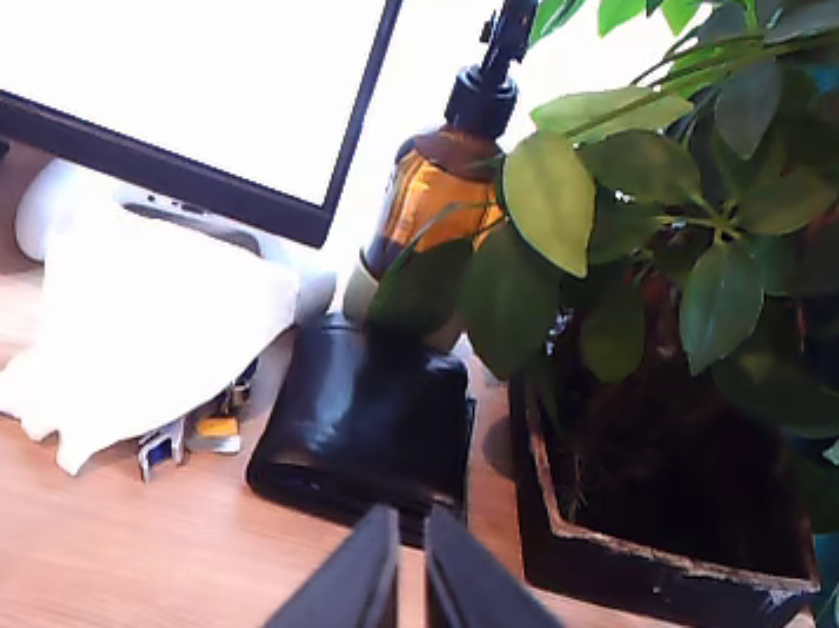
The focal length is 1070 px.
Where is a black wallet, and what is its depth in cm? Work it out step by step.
Location: (370, 424)
Edge pixels: (279, 398), (466, 460)
Span in pixels = √((466 − 279)² + (460 − 398)²) = 197 px
Real span ≈ 8.8 cm
Distance from the camera = focal length × real span / span in pixels = 1070 × 8.8 / 197 = 47.8 cm
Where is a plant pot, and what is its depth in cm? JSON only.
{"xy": [750, 596], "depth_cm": 44.7}
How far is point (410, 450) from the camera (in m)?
0.468
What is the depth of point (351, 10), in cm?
36.0
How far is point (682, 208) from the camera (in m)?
0.364
